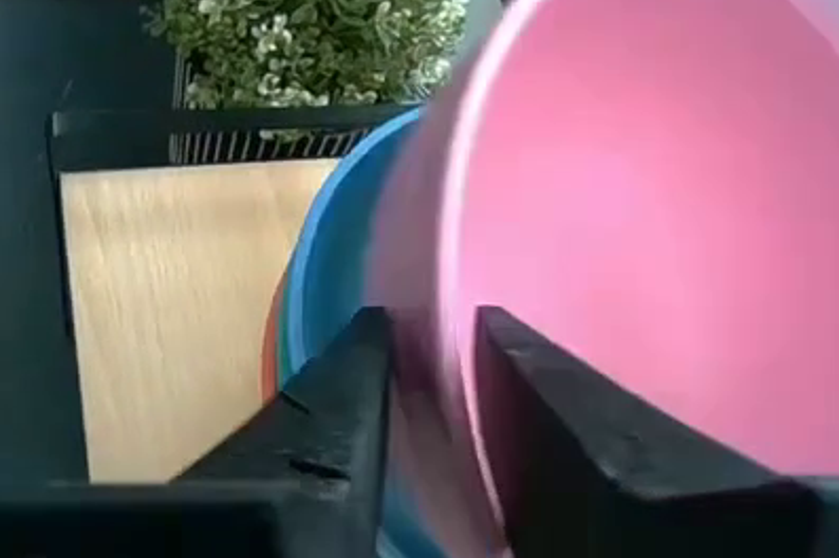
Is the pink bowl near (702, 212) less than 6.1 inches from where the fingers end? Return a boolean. True
